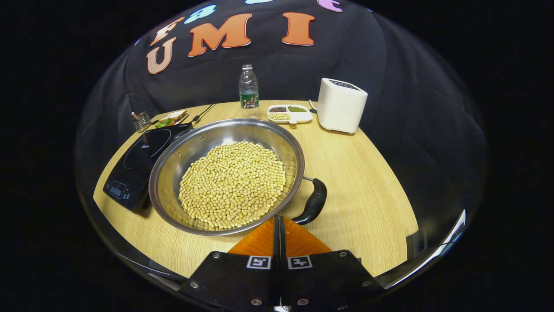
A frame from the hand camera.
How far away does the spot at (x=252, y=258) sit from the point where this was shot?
0.062 meters

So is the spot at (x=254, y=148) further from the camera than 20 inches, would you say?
nope

